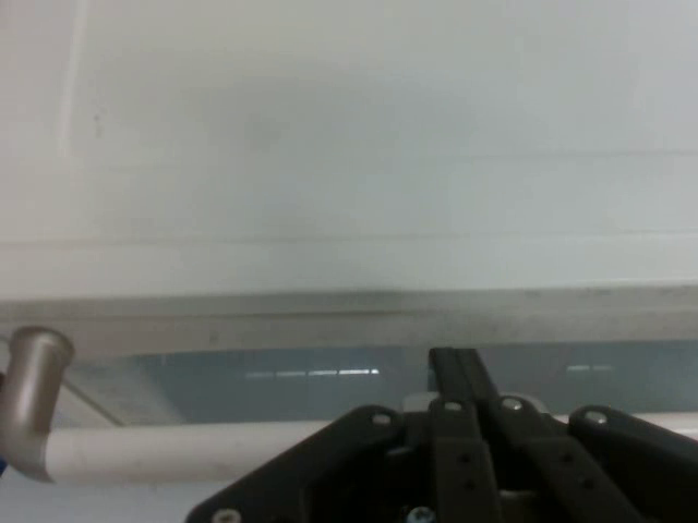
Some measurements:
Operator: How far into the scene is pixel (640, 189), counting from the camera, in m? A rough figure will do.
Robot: 0.24
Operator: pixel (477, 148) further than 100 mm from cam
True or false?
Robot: true
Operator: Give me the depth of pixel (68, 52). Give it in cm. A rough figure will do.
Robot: 28
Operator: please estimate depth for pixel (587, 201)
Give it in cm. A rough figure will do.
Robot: 24
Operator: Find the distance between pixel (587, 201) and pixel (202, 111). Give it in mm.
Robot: 151
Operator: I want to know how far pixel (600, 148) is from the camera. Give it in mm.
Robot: 252
